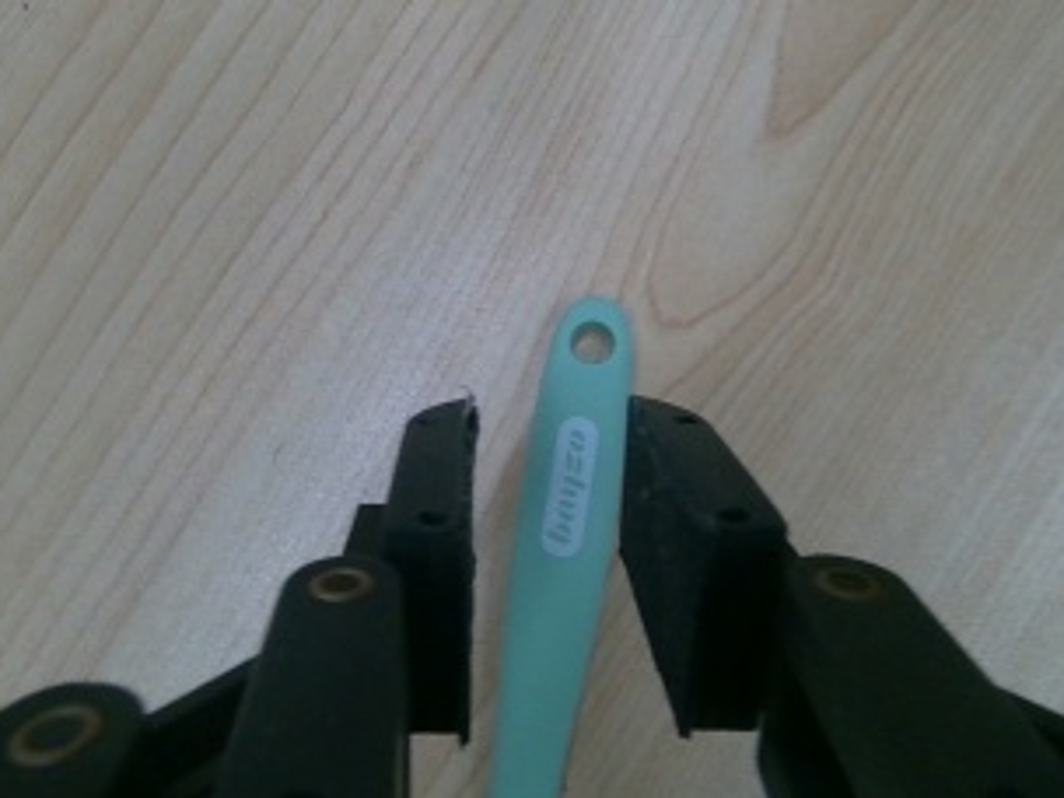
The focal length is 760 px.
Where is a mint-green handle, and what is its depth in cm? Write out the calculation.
Pixel: (579, 435)
Opposite edges: (511, 563), (605, 576)
Apparent size = sqrt((605 - 511)**2 + (576 - 563)**2) = 95 px
Actual size ~ 1.7 cm
Distance = focal length * actual size / apparent size = 760 * 1.7 / 95 = 13.6 cm
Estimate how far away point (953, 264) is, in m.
0.140
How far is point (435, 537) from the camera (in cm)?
7.7
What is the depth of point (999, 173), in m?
0.141
